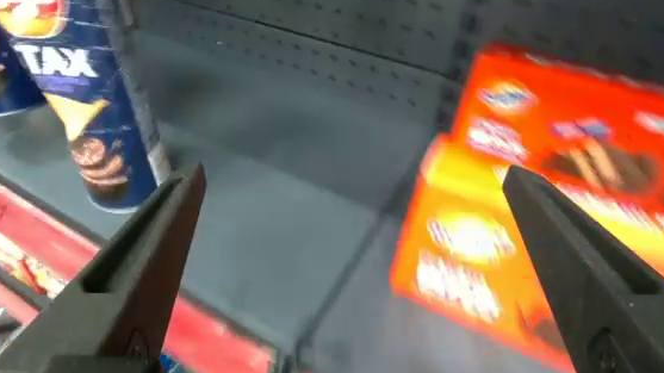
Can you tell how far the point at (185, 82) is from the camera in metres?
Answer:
0.466 m
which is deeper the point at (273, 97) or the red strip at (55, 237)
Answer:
The point at (273, 97)
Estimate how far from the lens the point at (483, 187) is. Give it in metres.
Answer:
0.206 m
